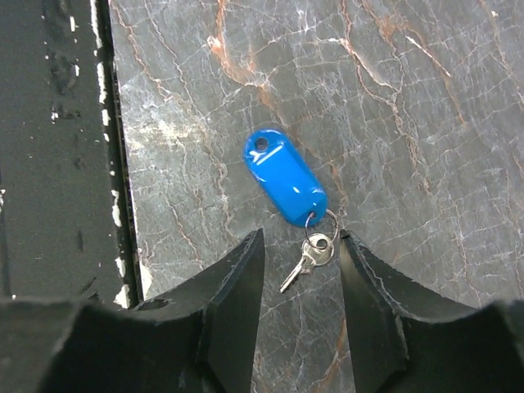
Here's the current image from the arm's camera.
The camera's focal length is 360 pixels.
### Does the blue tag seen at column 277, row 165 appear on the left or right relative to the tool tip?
left

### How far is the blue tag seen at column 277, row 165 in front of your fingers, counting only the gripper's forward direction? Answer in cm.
3 cm

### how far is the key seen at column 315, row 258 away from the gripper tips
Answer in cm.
2 cm

